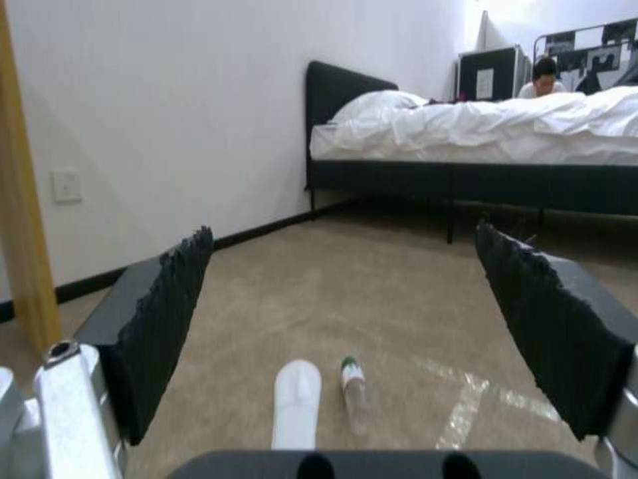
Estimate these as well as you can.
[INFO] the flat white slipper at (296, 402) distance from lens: 0.7m.
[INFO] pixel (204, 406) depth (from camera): 0.7m.
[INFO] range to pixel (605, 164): 1.4m.
